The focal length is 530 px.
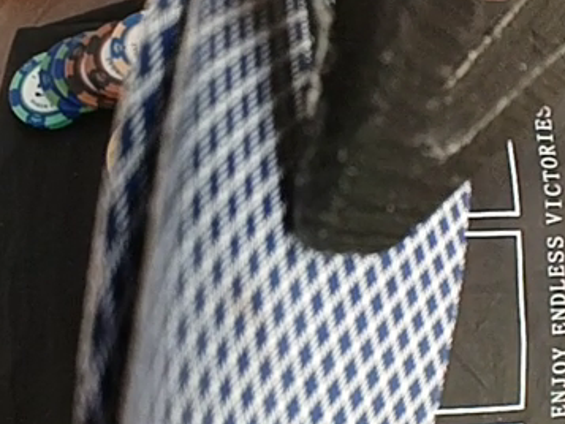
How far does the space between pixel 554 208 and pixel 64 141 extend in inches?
8.47

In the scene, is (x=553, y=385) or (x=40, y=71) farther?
(x=40, y=71)

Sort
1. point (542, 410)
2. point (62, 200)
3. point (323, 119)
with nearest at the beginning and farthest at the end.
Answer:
point (323, 119) → point (542, 410) → point (62, 200)

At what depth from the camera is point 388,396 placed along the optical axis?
2.44 inches

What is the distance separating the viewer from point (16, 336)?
0.671ft

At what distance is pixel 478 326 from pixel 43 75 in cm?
21.6

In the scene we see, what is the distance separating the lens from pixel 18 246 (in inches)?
8.48

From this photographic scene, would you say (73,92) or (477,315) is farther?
(73,92)

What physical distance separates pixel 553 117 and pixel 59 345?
231 millimetres

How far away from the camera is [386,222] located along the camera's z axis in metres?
0.057

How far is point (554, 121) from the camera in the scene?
20.8cm

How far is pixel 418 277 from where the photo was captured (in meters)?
0.066

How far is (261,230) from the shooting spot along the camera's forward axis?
0.057m

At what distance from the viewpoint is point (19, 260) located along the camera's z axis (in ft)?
0.700

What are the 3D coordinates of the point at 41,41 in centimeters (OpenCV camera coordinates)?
(-12.1, -8.7, 24.2)

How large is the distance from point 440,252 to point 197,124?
36 millimetres

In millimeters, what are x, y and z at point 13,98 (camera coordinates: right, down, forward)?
(-125, -54, 224)

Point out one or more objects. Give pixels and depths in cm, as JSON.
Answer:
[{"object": "fanned playing cards", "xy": [269, 359], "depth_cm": 5.6}]
